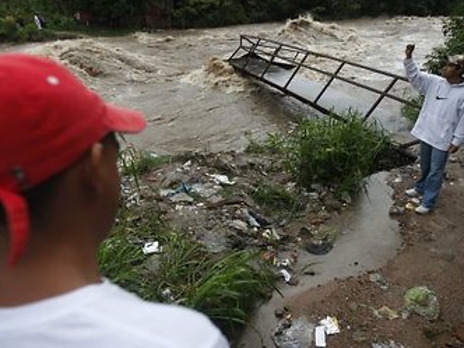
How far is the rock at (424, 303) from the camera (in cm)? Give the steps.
Edge pixels: (404, 303), (439, 303)
Real span ≈ 26.0 cm
Span in the image = 439 - 404 = 35 px
Focal length ≈ 490 px
Depth = focal length · real span / span in the image = 490 · 26.0 / 35 = 364.0 cm
